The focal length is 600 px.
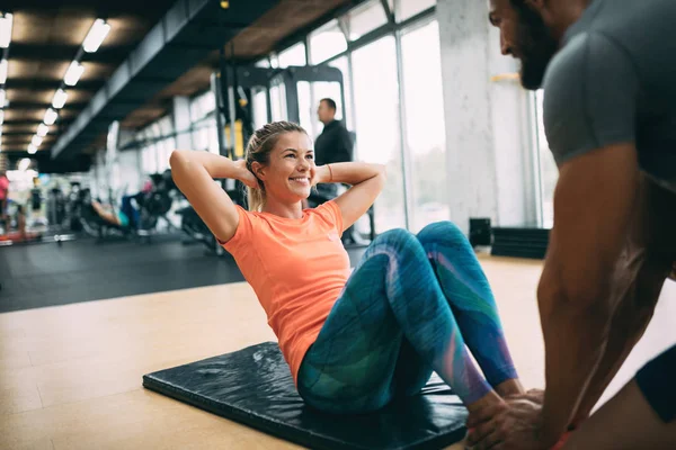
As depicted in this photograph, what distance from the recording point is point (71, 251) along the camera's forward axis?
9.25m

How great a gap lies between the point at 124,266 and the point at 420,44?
4118 mm

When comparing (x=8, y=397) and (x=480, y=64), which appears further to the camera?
(x=480, y=64)

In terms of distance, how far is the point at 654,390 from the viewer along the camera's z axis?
2.87 ft

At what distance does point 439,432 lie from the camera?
4.52 feet

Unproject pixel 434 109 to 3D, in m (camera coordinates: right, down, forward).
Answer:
(1.07, -1.28, 6.61)

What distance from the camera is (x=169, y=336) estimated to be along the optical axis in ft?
9.51

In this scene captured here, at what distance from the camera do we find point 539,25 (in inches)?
37.4

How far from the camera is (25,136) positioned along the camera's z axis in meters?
19.6

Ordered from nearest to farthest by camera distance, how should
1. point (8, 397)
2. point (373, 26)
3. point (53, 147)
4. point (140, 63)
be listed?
1. point (8, 397)
2. point (373, 26)
3. point (140, 63)
4. point (53, 147)

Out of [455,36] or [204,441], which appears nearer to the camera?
[204,441]

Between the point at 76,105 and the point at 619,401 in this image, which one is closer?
the point at 619,401

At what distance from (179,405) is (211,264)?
431 cm

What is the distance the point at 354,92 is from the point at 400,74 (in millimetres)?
1061

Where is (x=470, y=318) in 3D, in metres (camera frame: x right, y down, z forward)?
(0.30, 0.21, 1.34)

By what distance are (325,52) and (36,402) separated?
701 cm

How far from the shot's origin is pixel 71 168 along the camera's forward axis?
62.4ft

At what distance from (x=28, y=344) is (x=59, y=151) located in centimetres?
2024

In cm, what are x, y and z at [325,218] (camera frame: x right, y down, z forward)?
(-4, -2, 179)

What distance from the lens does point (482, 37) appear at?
17.8 feet

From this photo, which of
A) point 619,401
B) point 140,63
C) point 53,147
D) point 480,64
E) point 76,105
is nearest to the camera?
point 619,401

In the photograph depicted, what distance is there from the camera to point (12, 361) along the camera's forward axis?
2617 mm

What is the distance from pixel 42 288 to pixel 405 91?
14.2ft
